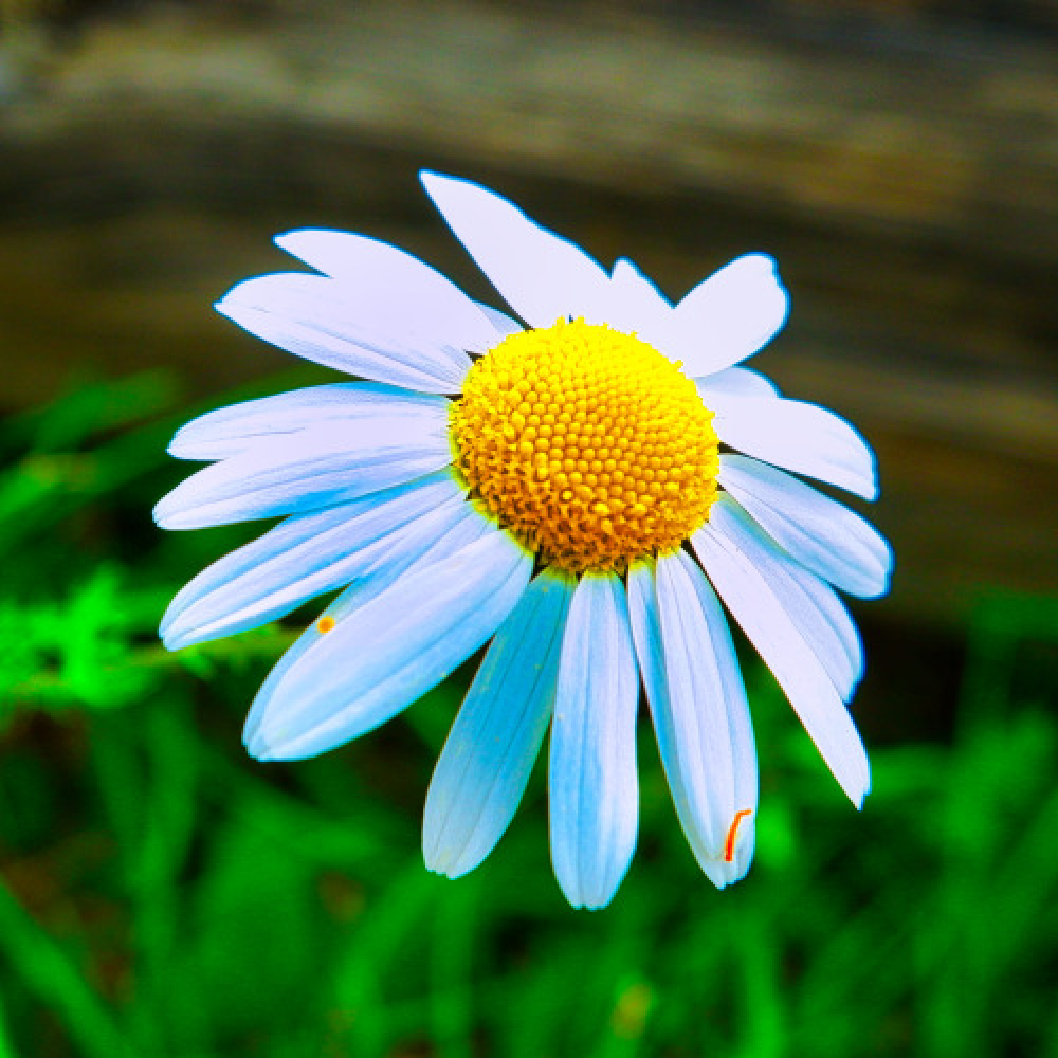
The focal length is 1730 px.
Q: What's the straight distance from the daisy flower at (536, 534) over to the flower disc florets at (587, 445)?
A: ~0.6 centimeters
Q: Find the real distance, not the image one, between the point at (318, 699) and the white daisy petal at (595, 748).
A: ~1.6 centimeters
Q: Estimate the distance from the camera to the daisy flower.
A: ~9.7 centimeters
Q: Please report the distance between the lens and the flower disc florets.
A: ~9.7 centimeters
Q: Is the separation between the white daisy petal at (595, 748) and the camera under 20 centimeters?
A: yes
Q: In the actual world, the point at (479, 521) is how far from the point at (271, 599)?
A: ~1.3 centimeters
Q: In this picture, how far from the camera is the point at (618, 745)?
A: ~9.5 centimeters
